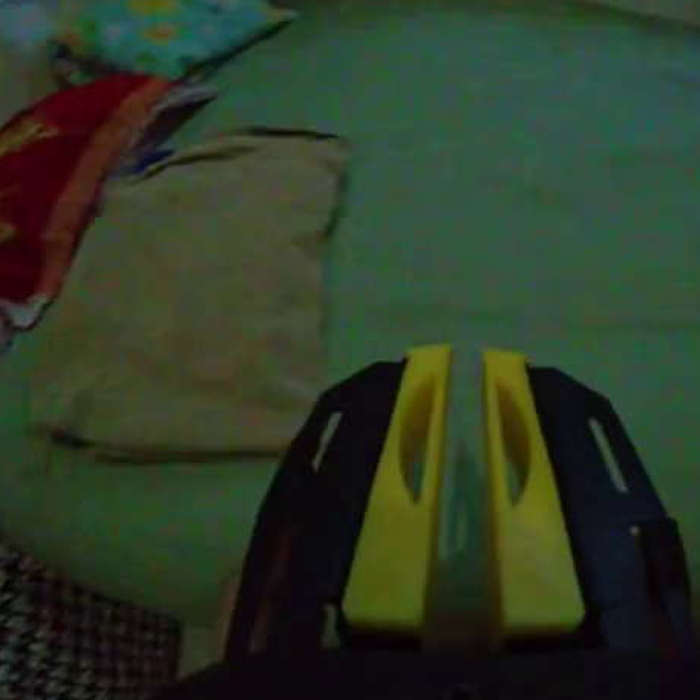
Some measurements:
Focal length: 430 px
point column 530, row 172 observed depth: 48.4 centimeters
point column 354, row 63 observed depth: 80.4 centimeters
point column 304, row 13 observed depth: 118.8 centimeters
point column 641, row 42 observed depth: 82.7 centimeters
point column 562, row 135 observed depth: 53.4 centimeters
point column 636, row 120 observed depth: 55.4 centimeters
